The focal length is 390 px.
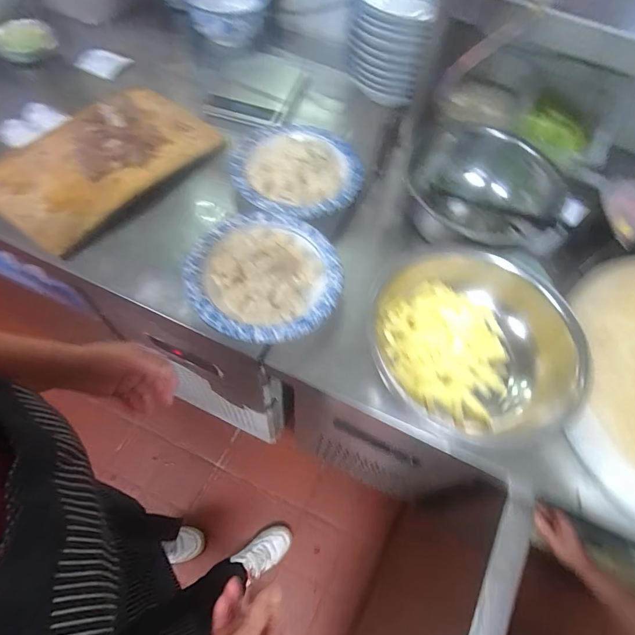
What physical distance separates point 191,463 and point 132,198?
0.832 metres

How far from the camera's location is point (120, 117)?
2.260ft

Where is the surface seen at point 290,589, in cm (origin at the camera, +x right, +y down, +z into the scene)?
(-7.3, 73.8, 102.4)

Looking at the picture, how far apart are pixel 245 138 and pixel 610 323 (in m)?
0.648

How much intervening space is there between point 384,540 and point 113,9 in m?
1.501

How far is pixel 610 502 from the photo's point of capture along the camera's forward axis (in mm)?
434

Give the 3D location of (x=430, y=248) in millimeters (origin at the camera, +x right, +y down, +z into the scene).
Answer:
(174, -105, 593)

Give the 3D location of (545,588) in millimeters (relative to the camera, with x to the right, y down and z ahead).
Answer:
(557, 661, 896)

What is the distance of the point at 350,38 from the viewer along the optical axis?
77.8 centimetres

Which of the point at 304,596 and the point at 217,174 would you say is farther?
the point at 304,596

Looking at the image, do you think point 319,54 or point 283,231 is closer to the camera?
point 283,231

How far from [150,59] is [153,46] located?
6.8cm

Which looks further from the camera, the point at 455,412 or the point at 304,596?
the point at 304,596

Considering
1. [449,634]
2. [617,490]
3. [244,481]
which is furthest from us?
[244,481]

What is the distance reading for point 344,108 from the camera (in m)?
0.829

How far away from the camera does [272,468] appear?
45.82 inches

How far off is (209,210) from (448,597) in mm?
1045

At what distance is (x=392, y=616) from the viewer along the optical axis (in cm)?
94.6

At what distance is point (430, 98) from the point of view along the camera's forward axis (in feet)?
2.312

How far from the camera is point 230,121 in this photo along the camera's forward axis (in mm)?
765

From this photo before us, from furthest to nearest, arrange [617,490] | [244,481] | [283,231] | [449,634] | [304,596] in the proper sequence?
[244,481] → [304,596] → [449,634] → [283,231] → [617,490]

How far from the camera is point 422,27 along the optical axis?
25.11 inches

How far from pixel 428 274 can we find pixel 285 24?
2.532ft
